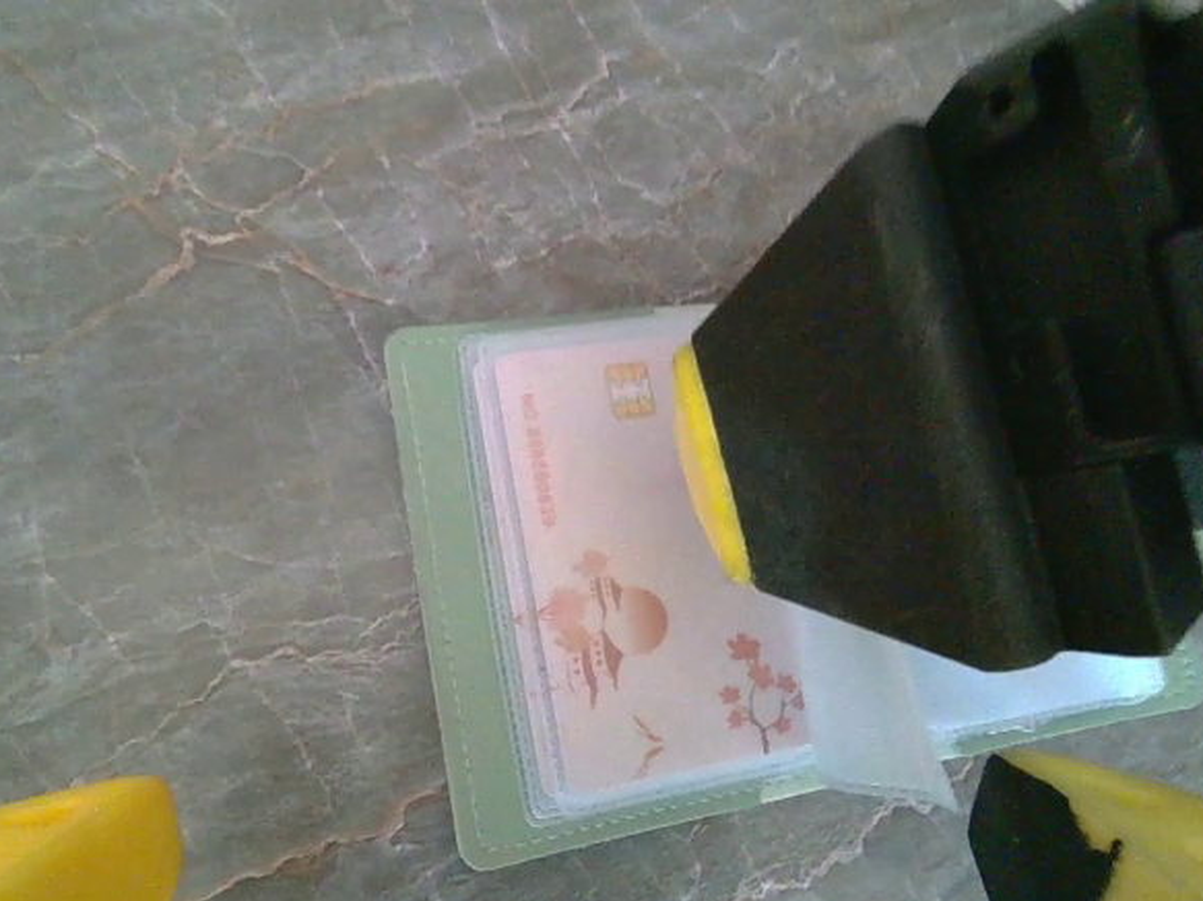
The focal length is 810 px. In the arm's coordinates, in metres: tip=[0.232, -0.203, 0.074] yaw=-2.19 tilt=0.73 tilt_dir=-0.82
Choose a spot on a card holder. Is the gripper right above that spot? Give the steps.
Card holder: pixel (442, 677)
Going straight down, the gripper lands at: (518, 765)
Error right in the picture: about -0.014 m
Error up in the picture: about 0.017 m
Picture right, in the arm's axes = (cos(yaw), sin(yaw)) = (cos(-2.19), sin(-2.19)) = (-0.580, -0.814)
Picture up, in the arm's axes = (-sin(yaw), cos(yaw)) = (0.814, -0.580)
Move = error right * picture right + error up * picture up = -0.014 * (-0.580, -0.814) + 0.017 * (0.814, -0.580) = (0.022, 0.002) m
Goal = tip + move = (0.232, -0.203) + (0.022, 0.002) = (0.254, -0.201) m
Length of the move = sqrt(0.022^2 + 0.002^2) = 0.022 m
Lined up (within 0.02 m)? 0.022 >= 0.02, so no
